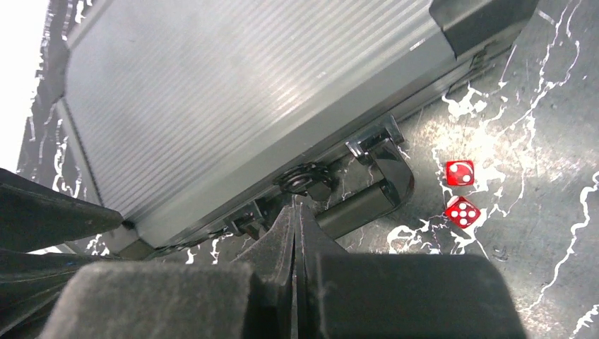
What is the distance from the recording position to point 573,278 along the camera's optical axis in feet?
0.66

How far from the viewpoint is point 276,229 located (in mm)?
108

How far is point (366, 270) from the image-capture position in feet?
0.11

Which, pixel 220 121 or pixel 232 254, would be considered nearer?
pixel 220 121

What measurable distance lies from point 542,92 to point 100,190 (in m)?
0.34

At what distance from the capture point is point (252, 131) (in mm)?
184

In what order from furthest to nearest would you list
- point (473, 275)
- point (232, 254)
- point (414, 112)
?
point (232, 254), point (414, 112), point (473, 275)

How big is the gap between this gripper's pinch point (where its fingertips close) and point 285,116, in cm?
5.7

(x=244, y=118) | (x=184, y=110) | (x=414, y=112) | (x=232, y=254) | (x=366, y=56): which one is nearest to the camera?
(x=366, y=56)

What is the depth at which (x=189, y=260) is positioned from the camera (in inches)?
13.26

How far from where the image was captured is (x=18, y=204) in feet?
0.57

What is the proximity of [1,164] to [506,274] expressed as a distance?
70.6cm

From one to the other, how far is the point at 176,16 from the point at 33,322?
0.21 meters

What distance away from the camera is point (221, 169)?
0.19 meters

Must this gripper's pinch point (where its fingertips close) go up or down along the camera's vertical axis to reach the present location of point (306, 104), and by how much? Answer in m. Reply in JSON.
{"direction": "up", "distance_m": 0.056}

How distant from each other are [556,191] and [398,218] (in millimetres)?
105

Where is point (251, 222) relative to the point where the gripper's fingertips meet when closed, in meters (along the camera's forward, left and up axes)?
(0.097, 0.037, -0.021)

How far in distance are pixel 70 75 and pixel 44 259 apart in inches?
7.17

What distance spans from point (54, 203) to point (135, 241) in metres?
0.06

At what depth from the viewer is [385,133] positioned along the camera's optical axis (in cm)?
20.4

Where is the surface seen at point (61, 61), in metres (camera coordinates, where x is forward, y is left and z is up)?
(0.267, 0.210, 0.098)

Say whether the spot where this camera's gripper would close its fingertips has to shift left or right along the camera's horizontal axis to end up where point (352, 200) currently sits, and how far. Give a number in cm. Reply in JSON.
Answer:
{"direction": "right", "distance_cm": 4.3}

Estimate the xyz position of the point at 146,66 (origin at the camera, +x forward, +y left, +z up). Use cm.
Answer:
(22.4, 11.3, 7.8)

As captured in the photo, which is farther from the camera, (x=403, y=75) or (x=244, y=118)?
(x=244, y=118)

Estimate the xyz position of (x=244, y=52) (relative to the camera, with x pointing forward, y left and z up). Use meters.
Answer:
(0.186, 0.034, 0.073)

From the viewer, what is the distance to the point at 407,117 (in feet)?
0.79

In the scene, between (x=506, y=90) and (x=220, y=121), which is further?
(x=506, y=90)
